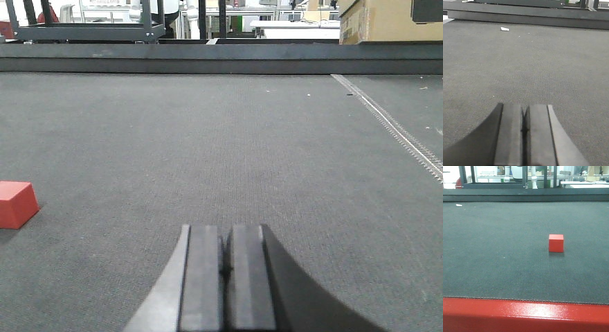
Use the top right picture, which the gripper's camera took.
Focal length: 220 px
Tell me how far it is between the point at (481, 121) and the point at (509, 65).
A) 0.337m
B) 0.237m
B)
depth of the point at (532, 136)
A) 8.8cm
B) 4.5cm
A)
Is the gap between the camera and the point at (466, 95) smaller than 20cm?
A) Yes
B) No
B)
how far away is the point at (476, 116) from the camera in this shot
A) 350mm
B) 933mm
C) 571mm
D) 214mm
A)
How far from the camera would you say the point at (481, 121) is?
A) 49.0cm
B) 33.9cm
B)
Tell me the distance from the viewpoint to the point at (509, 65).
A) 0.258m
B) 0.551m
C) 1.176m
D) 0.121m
B)
